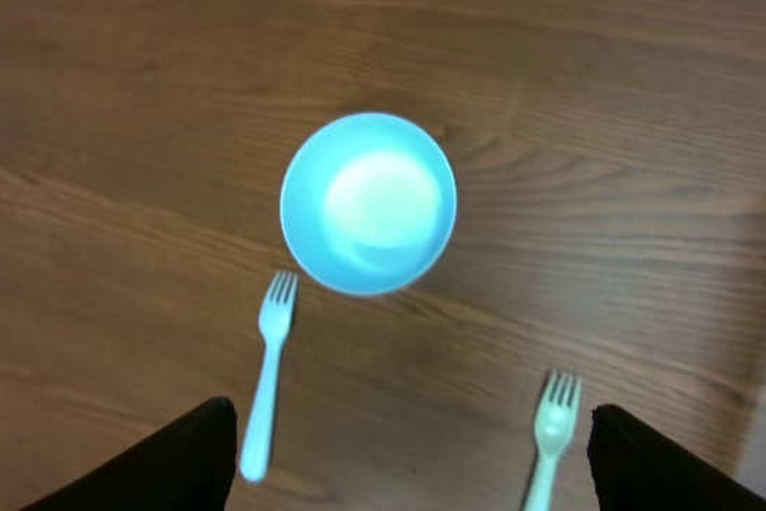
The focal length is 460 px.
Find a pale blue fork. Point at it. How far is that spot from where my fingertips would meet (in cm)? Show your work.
Where the fingertips would meet: pixel (412, 420), depth ≈ 9.5 cm
Pale blue fork: pixel (275, 317), depth ≈ 34.7 cm
Ahead = object depth - fingertip depth = 34.7 - 9.5 = 25.2 cm
Right of the fingertips ≈ -10.6 cm
Down from the fingertips ≈ 1.1 cm
Distance = √(ahead² + right² + down²) = √(25.2² + (-10.6)² + 1.1²) = 27.4 cm
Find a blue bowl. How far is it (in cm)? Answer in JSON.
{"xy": [369, 185], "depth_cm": 34.9}
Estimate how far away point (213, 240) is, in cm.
37.3
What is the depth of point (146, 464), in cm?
6.5
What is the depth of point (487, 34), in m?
0.343
